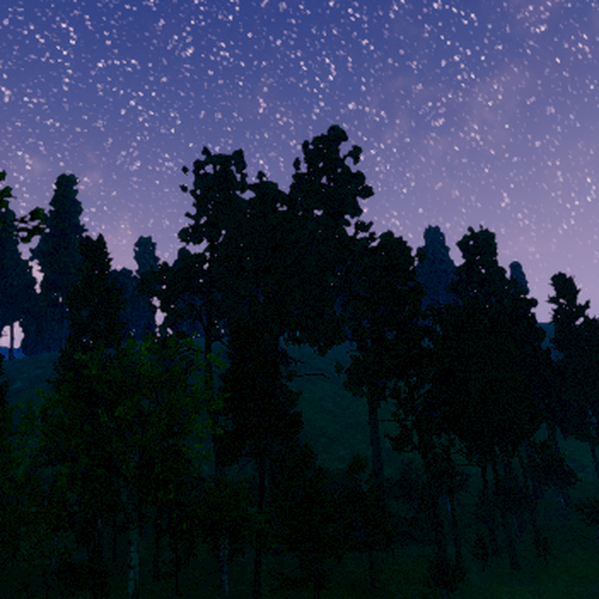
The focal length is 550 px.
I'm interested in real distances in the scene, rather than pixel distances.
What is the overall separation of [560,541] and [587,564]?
5.84 m

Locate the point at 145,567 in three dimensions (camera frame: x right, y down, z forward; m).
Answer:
(-17.99, 29.24, 65.36)

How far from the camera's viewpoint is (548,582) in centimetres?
6769

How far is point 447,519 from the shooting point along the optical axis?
88110mm

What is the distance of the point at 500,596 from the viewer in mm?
61409

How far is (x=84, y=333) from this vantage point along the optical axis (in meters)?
72.1

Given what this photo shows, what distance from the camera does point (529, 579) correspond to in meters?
67.9

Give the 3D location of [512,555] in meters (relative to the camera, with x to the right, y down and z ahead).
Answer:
(22.92, 27.45, 70.44)

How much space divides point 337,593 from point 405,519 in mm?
24955

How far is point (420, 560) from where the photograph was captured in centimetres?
6736

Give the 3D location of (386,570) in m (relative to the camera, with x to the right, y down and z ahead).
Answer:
(8.05, 26.71, 62.79)

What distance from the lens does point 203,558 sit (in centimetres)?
6991

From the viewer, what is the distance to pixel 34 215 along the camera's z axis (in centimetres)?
1604

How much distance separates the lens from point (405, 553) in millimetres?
70424

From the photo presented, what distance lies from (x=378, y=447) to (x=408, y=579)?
69.4 feet
